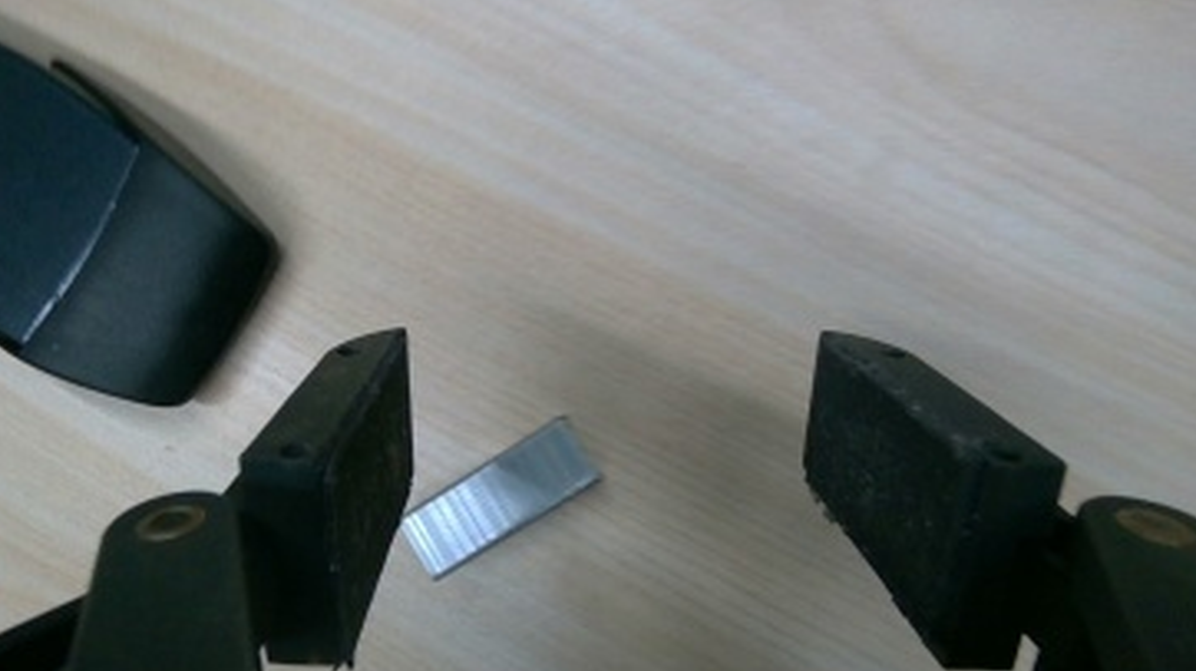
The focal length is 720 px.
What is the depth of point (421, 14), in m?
0.14
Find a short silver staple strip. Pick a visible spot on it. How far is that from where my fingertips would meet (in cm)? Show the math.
Where the fingertips would meet: pixel (604, 378), depth ~ 11.2 cm
Short silver staple strip: pixel (530, 477), depth ~ 12.9 cm
Forward = object depth - fingertip depth = 12.9 - 11.2 = 1.7 cm
Right of the fingertips ~ -1.2 cm
Down from the fingertips ~ 1.9 cm
Distance = sqrt(forward**2 + right**2 + down**2) = sqrt(1.7**2 + (-1.2)**2 + 1.9**2) = 2.8 cm
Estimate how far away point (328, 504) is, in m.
0.07
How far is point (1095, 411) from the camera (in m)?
0.12
